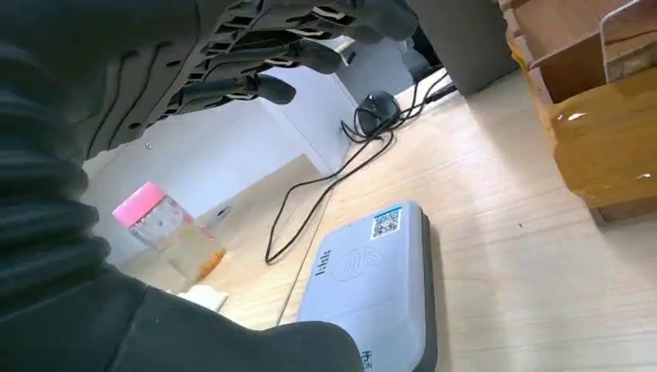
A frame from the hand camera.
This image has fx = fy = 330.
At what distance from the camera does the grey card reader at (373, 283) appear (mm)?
Roughly 190 mm from the viewpoint.
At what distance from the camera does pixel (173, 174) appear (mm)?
Roughly 691 mm from the viewpoint.
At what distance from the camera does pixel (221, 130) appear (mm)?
Roughly 602 mm from the viewpoint.
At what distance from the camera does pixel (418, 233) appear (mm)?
Roughly 205 mm from the viewpoint.
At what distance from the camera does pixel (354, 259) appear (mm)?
Roughly 218 mm from the viewpoint.
